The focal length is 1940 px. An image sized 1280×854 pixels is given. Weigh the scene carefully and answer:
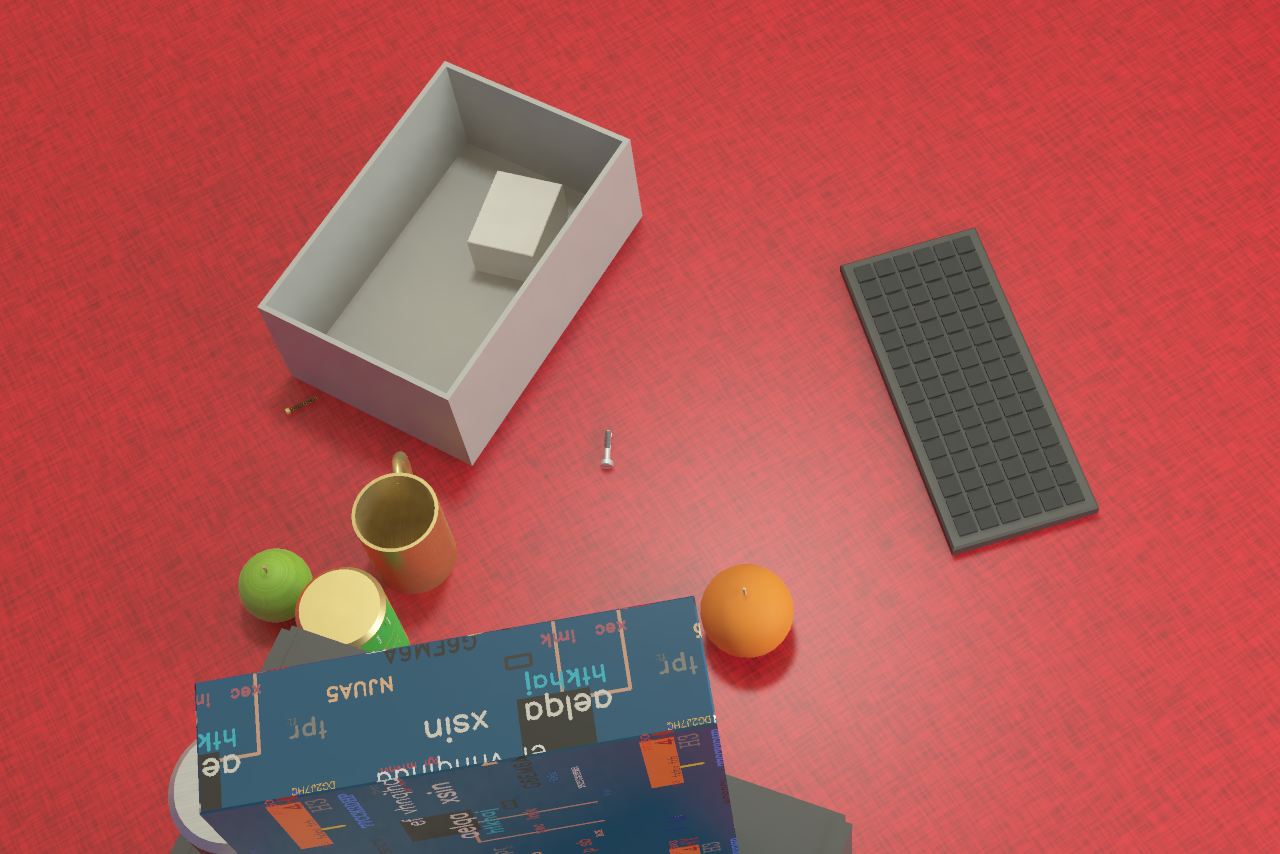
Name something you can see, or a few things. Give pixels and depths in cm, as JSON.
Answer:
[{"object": "box", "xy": [516, 225], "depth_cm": 177.9}, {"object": "bolt", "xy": [607, 452], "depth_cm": 170.8}]

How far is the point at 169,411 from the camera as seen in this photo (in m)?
1.780

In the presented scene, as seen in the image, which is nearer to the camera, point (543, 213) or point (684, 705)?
point (684, 705)

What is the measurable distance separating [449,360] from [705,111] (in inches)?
14.17

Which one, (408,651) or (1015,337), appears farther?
(1015,337)

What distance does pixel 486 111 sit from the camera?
1818mm

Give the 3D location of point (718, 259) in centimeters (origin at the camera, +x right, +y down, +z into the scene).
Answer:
(7.3, -15.6, 180.4)

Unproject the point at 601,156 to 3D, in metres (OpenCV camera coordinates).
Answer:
(-0.035, -0.247, 1.772)

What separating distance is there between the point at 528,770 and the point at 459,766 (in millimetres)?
28

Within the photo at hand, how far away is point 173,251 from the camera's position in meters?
1.865

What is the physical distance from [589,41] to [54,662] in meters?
0.791

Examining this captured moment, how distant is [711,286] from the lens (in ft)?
5.874

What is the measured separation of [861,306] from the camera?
1749 millimetres

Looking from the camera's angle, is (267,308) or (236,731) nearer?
(236,731)

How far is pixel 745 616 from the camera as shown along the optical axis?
1559 millimetres

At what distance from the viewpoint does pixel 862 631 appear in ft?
5.302

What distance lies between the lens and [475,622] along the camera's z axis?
165.2 cm

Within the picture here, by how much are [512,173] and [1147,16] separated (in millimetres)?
638
